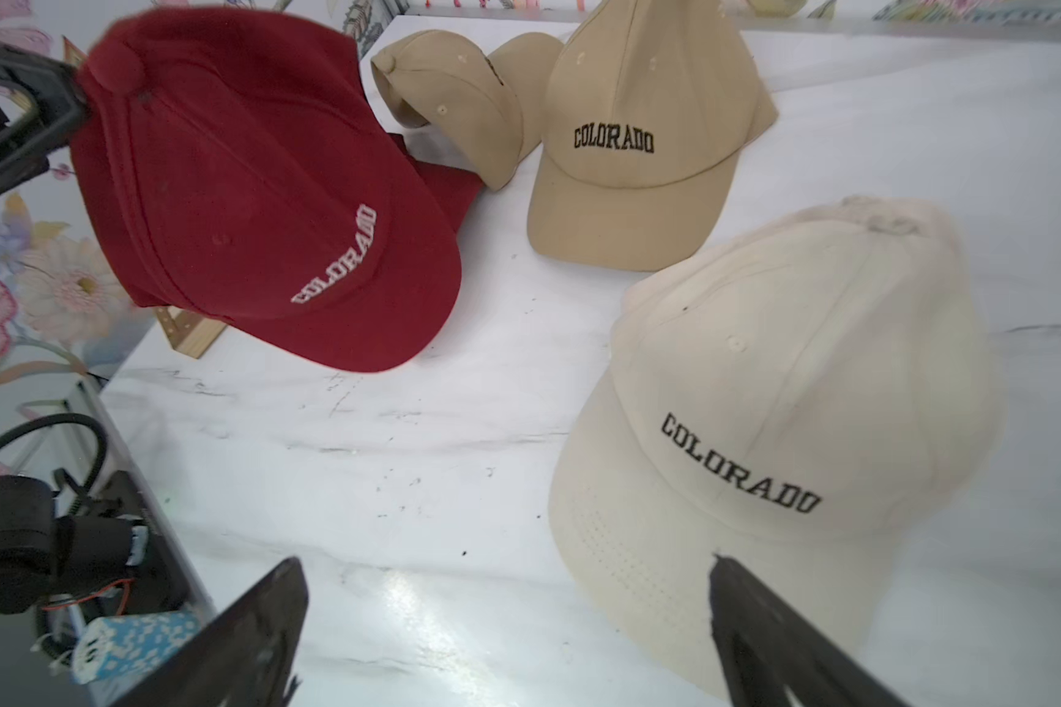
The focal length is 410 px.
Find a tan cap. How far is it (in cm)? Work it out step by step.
Position in the image: (656, 105)
Edges: (545, 116), (743, 145)
Apparent size = √((743 - 545)² + (145 - 116)²) = 200 px
Real size ≈ 17.0 cm
Depth = focal length · real size / apparent size = 410 · 17.0 / 200 = 34.9 cm
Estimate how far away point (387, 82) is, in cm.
43.0
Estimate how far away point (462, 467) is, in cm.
33.3
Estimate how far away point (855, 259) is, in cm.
17.8
